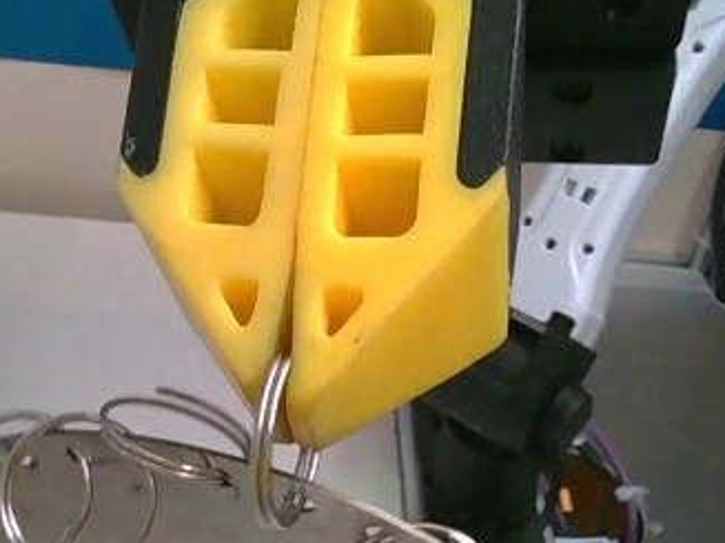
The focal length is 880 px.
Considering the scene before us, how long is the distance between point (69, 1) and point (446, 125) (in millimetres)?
641

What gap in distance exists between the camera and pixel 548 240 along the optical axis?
448 millimetres

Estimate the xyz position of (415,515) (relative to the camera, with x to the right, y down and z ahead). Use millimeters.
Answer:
(32, 147, 523)

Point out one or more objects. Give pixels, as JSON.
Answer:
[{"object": "keyring", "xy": [280, 448]}]

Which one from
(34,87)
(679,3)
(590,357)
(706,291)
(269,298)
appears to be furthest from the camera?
(706,291)

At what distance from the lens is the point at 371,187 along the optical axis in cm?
10.9

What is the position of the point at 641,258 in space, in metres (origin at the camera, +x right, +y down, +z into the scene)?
(0.251, -0.011, 0.803)

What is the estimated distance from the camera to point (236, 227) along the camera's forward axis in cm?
10.8

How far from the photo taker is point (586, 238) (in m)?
0.443

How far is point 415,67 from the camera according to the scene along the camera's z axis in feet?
0.360

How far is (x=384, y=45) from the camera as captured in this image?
119 mm

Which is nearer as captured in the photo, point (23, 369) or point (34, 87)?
point (23, 369)

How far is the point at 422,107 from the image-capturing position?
11.1 cm

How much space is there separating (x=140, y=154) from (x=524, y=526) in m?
0.442

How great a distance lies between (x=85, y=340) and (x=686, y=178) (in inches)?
20.49

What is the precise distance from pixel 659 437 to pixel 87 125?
1.676 ft

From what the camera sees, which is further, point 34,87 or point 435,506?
point 34,87

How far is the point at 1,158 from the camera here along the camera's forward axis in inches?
29.17
